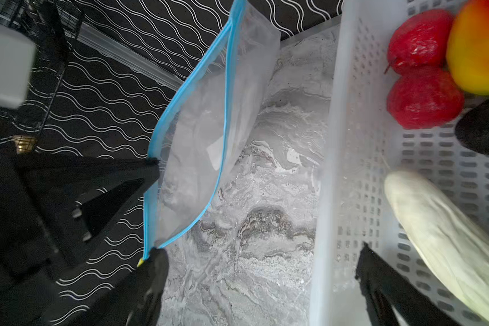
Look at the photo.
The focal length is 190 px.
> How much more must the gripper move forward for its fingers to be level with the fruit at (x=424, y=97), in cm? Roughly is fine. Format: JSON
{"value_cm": 12}
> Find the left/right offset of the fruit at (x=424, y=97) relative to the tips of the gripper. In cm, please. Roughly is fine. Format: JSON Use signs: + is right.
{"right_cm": 15}
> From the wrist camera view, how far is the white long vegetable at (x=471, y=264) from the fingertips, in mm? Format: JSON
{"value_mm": 159}
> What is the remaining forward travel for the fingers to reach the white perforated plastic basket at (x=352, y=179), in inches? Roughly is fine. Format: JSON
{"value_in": 3}
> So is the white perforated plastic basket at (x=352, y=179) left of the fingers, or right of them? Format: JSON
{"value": "right"}
